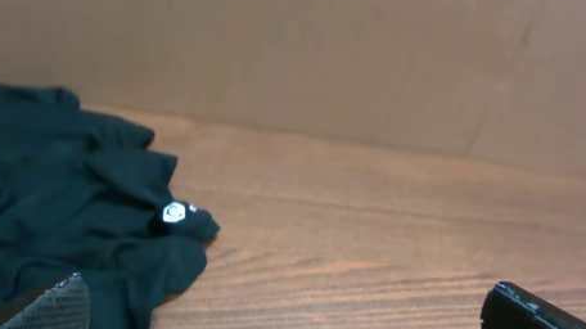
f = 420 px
Q1. With point x=126, y=35 as zero, what's the depth of point x=464, y=168, in m? A rough figure will do.
A1. 0.12

Q2. Measure how far point x=156, y=3 and point x=464, y=168 are from each other. [m] A rough figure will do.
A2. 0.49

Q3. Range to point x=202, y=31, in m? A rough figure will do.
A3. 0.52

Q4. How much depth separates point x=39, y=283 from point x=184, y=217, in m? A rough figure will do.
A4. 0.07

Q5. How far away does point x=156, y=3 sit from the point where this was shot, in m? A rough figure will do.
A5. 0.50

Q6. what is distance of point x=509, y=220 to the camera
[m] A rough figure will do.
A6. 0.53

